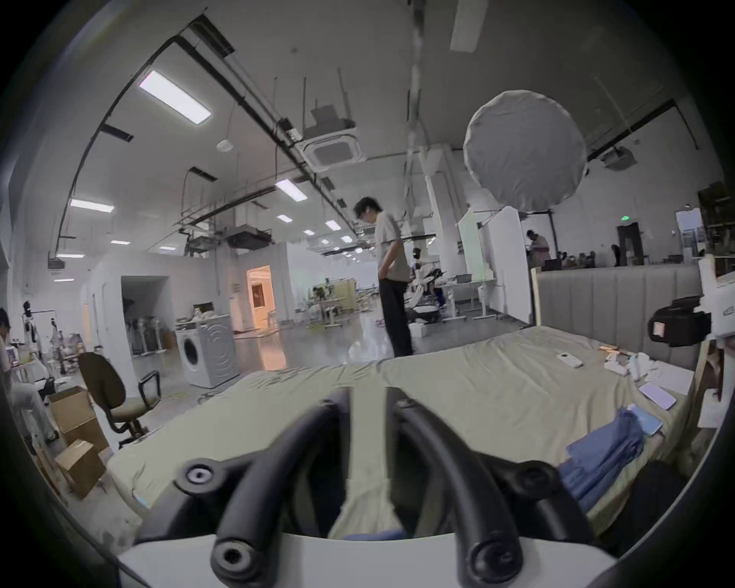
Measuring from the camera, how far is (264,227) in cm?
745.3

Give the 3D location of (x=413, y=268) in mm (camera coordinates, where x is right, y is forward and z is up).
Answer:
(932, 4382, 551)

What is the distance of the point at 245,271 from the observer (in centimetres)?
731.5

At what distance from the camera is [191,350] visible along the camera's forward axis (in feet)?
6.797

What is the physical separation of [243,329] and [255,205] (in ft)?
15.207

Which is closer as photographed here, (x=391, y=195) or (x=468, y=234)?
(x=468, y=234)

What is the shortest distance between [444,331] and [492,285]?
5.015ft

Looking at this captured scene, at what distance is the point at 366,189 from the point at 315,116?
4109 millimetres

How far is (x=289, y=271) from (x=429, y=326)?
5254 millimetres

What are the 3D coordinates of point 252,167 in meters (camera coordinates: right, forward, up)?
(-3.464, 5.232, 3.848)

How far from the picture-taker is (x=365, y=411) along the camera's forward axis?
0.693 meters

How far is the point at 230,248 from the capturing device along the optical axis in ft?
23.085

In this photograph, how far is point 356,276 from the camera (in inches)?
309.73

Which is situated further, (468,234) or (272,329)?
(272,329)

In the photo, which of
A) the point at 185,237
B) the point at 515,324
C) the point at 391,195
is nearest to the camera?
the point at 515,324

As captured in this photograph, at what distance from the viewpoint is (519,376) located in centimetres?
67.7

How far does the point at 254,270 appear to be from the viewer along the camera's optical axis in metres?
7.330

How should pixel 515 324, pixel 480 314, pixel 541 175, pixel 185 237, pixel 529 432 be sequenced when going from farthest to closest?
pixel 185 237 → pixel 480 314 → pixel 515 324 → pixel 541 175 → pixel 529 432

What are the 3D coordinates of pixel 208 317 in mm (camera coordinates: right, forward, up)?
(-1993, 2245, -281)

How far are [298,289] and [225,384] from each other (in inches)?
212.81

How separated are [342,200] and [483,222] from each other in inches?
231.48

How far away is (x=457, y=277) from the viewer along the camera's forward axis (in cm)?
393.5

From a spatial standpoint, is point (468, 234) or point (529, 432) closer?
point (529, 432)
